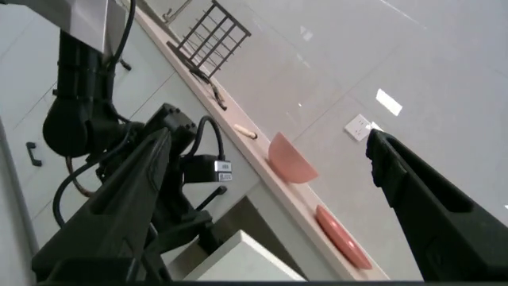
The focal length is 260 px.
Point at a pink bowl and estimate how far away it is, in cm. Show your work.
Location: (290, 165)
Edges: (270, 143), (305, 182)
Size in the image = sqrt((305 - 270)**2 + (182 - 143)**2) = 52 px
True size ~ 12.2 cm
Depth = focal length * true size / size in the image = 260 * 12.2 / 52 = 61.0 cm
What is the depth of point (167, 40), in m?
0.868
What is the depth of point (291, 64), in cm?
126.2
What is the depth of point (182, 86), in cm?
68.2
